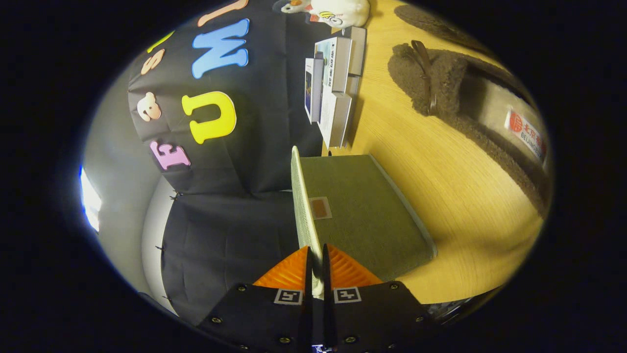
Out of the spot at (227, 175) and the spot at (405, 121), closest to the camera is the spot at (405, 121).
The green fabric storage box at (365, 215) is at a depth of 20.2 centimetres.
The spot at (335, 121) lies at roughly 34.2 centimetres from the camera.
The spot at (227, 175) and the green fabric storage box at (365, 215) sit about 103.0 centimetres from each other.
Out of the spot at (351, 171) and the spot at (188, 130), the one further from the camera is the spot at (188, 130).
